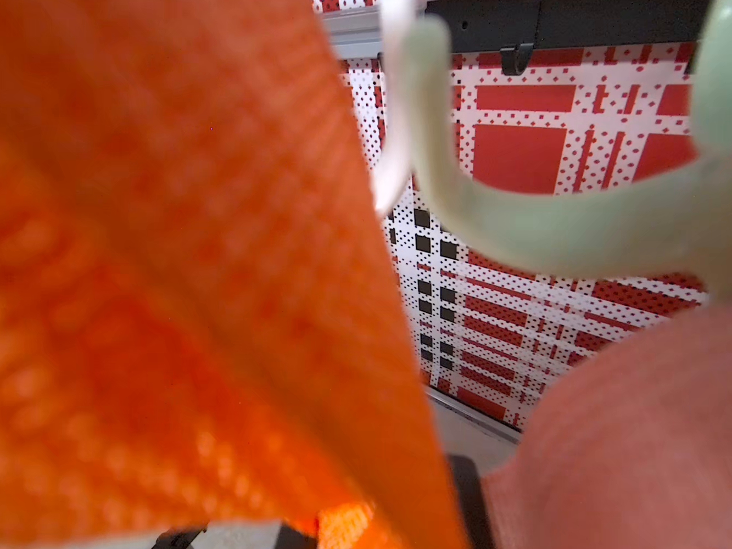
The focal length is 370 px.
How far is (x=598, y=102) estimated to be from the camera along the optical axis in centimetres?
29.2

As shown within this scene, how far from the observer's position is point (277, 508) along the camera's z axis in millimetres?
68

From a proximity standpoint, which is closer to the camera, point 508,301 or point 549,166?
point 549,166

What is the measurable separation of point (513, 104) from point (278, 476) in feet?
1.069

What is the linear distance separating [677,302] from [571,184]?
0.423 feet

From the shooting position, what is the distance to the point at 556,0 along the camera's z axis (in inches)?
9.37

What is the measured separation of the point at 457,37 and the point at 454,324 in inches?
12.87

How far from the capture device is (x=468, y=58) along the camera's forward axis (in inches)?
12.37

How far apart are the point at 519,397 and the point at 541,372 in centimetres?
6.4

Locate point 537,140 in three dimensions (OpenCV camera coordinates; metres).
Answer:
(0.133, -0.099, 0.326)

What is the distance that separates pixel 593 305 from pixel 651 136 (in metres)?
0.155

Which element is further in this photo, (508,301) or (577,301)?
(508,301)

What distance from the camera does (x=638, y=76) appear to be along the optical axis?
0.897ft

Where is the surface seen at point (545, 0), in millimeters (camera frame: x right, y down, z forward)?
(100, -147, 240)

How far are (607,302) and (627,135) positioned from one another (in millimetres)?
150

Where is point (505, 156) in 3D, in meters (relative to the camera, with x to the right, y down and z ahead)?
(0.116, -0.094, 0.348)

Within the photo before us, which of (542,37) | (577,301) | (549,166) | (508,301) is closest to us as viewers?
(542,37)

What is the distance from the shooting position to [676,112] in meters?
0.276

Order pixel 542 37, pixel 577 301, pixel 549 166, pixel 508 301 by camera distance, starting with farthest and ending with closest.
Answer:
pixel 508 301 → pixel 577 301 → pixel 549 166 → pixel 542 37

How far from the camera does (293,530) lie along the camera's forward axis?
0.069 m

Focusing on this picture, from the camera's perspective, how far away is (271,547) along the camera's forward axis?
0.217 feet

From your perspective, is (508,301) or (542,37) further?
(508,301)

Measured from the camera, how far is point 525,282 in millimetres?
416
